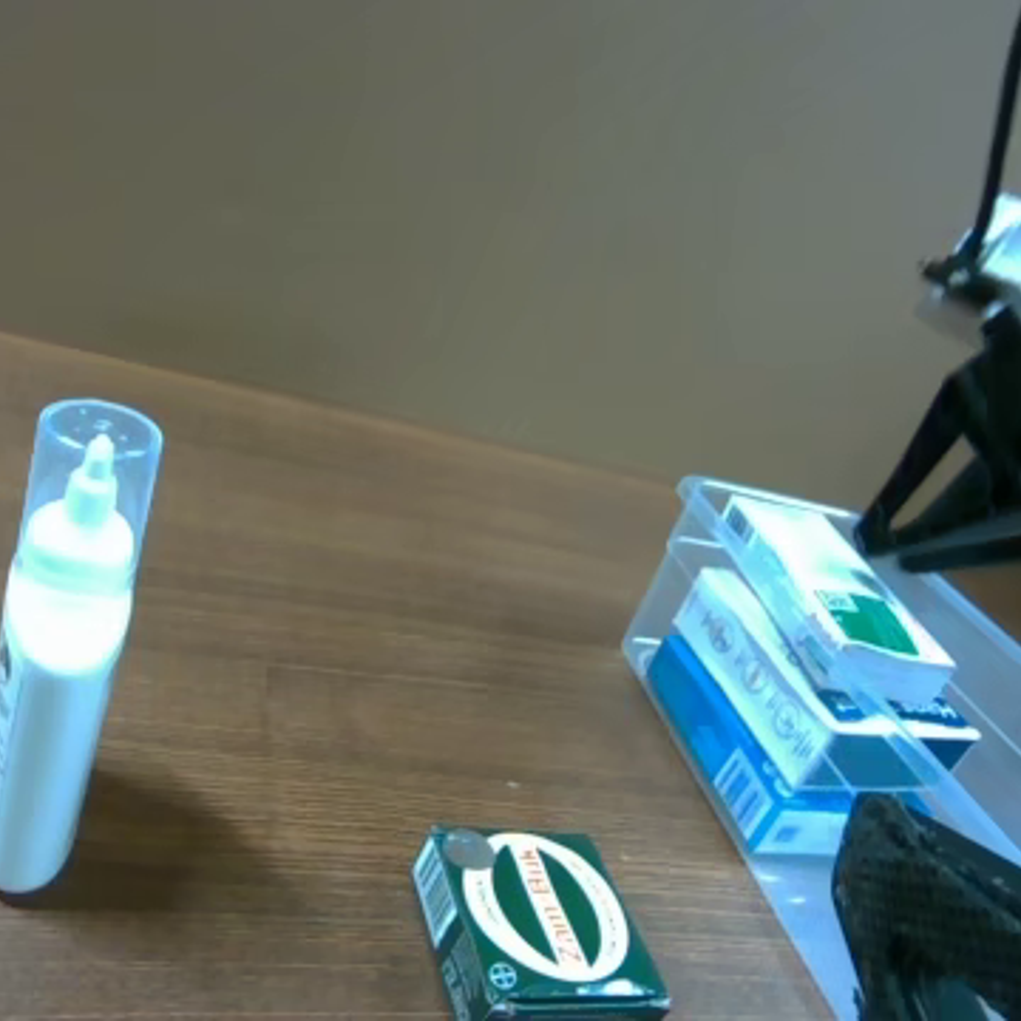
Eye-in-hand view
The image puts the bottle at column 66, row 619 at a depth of 8.6 inches.
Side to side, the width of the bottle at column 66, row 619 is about 1.1 inches.
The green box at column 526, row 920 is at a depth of 11.1 inches.
